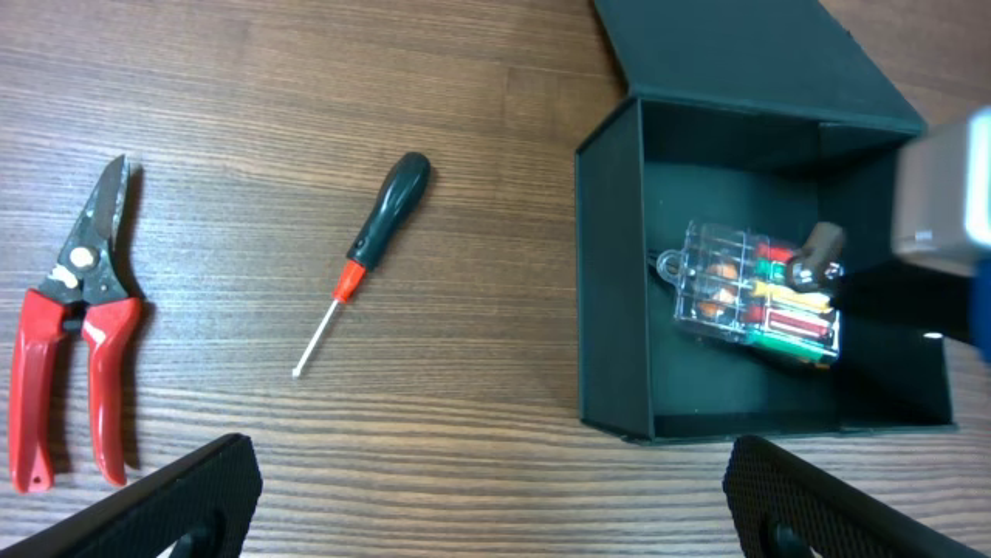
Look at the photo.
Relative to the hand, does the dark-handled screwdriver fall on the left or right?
Left
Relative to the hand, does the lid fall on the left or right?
Right
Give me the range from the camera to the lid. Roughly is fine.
12 inches
